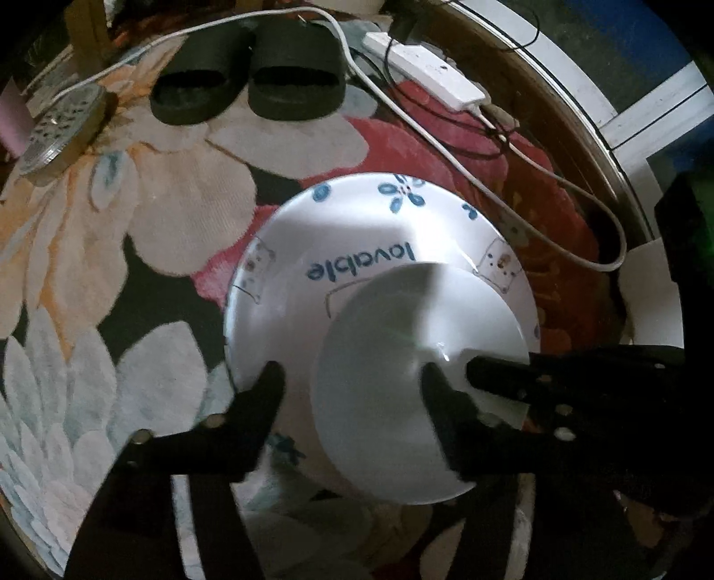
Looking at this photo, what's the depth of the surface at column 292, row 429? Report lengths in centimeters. About 11.8cm from the camera.
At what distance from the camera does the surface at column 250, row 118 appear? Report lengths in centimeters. I'd say 19.9cm.
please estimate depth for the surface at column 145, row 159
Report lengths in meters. I'd say 0.164m.
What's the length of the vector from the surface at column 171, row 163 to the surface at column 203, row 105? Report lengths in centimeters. About 6.0cm.
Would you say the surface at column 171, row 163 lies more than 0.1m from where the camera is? yes
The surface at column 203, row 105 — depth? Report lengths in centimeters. Maybe 17.1cm.
